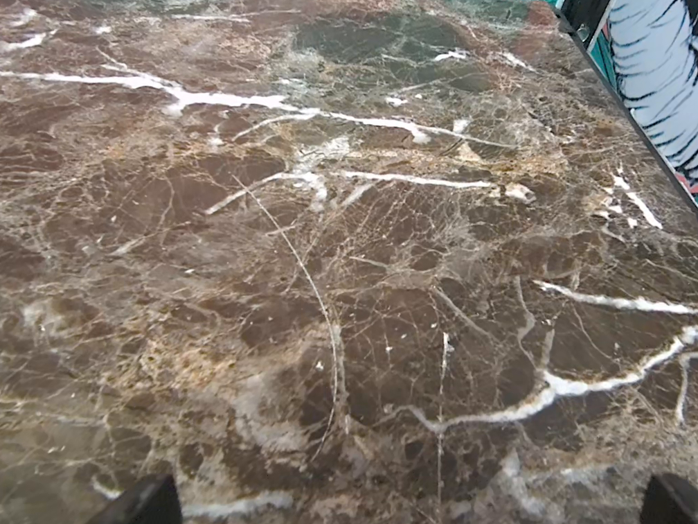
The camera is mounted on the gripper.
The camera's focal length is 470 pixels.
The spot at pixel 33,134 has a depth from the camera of 9 inches.
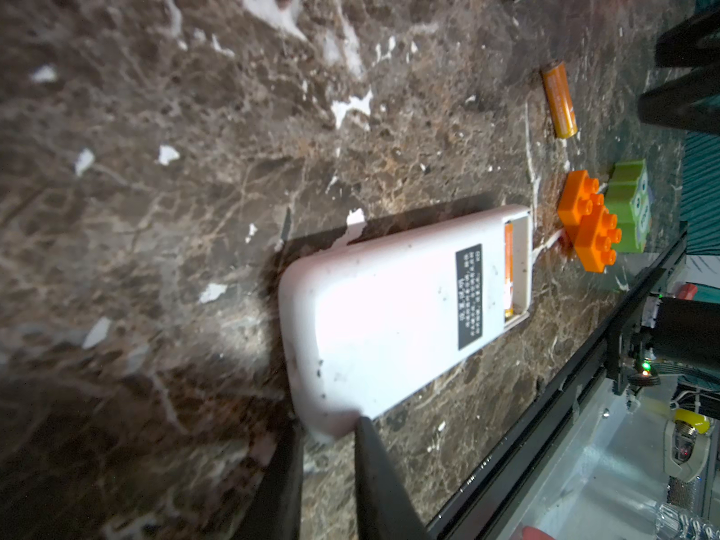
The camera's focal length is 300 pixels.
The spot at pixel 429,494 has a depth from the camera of 6 inches.
